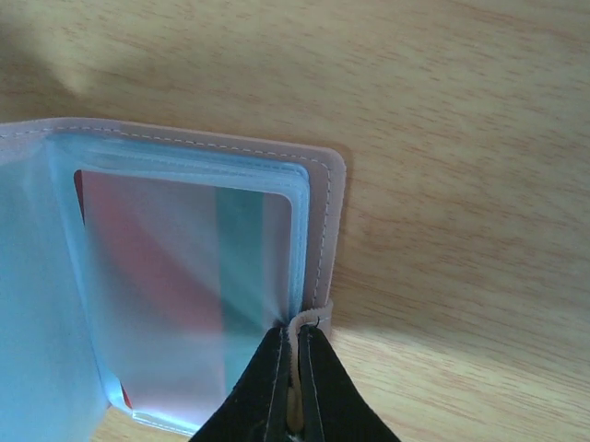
What's the spatial distance between point x=568, y=250 and point x=496, y=286 (centimetres)?
=> Looks like 1.6cm.
At what distance from the camera does point x=413, y=173 appear (centimetres)?
=> Its depth is about 7.9cm.
I need to know: is point x=89, y=14 over 4.1cm from the camera? (yes/no)
=> Yes.
